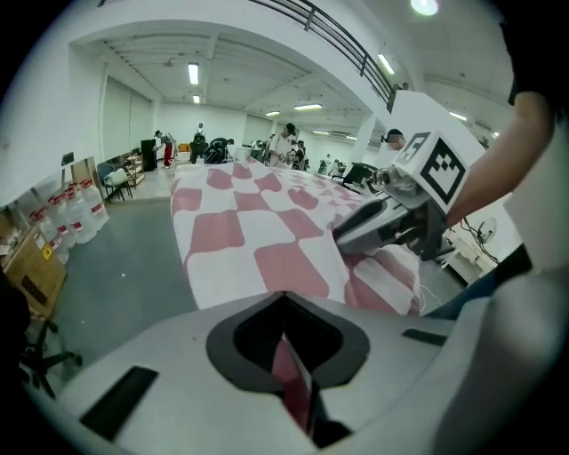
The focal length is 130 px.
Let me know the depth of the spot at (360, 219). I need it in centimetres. 19 cm
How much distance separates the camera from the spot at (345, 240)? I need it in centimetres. 17 cm
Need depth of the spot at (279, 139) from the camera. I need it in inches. 94 in
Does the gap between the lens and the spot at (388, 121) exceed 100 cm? yes
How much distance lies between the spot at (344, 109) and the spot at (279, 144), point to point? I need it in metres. 2.93 m
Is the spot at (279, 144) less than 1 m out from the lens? no
